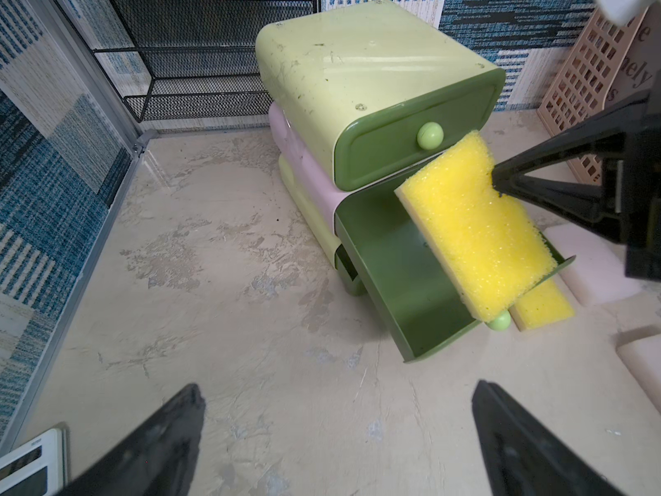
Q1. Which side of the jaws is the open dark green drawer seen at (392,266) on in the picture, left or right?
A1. right

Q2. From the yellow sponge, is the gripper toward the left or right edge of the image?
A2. left

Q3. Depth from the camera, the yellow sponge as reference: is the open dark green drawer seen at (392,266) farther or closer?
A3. farther

